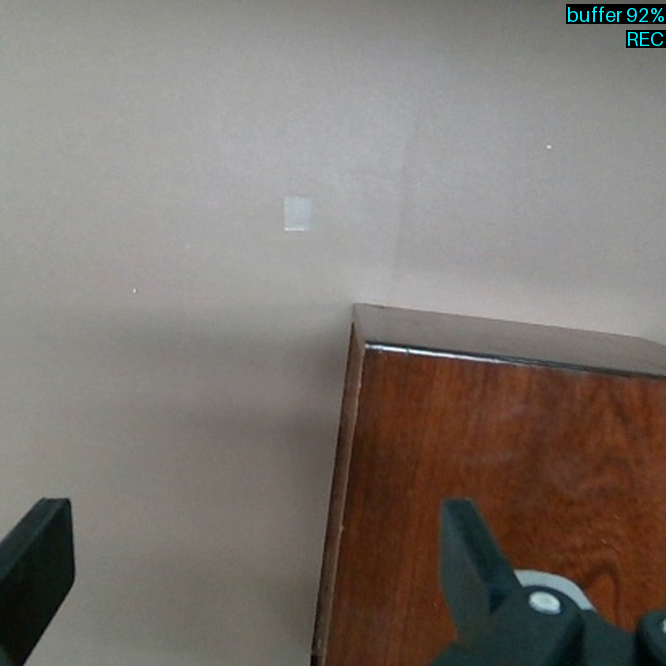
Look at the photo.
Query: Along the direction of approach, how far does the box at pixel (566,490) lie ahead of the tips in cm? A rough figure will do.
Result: about 19 centimeters
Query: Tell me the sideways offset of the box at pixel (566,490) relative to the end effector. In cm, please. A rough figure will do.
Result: right 17 centimeters
